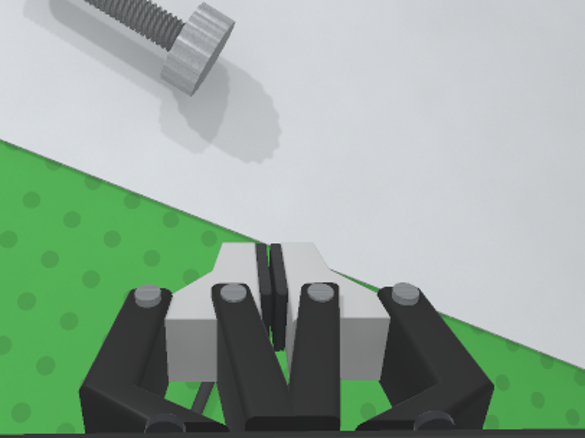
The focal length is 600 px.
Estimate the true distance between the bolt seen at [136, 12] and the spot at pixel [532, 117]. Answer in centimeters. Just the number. 16.0
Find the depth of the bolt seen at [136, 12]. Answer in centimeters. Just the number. 18.5
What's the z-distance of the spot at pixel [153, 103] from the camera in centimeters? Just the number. 20.1
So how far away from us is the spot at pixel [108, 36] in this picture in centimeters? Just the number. 20.1
